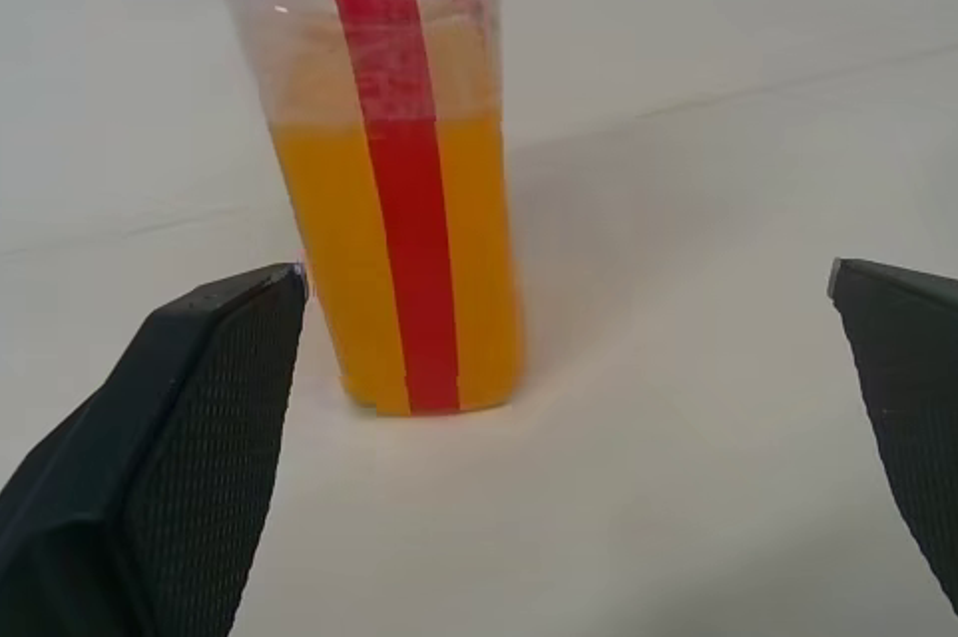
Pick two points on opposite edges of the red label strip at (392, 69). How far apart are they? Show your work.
Physical size: about 1.2 cm
Edge pixels: (356, 77), (426, 63)
Size in the image = sqrt((426 - 356)^2 + (77 - 63)^2) = 71 px
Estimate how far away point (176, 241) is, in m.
0.237
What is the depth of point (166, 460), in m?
0.064
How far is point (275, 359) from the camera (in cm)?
9.2
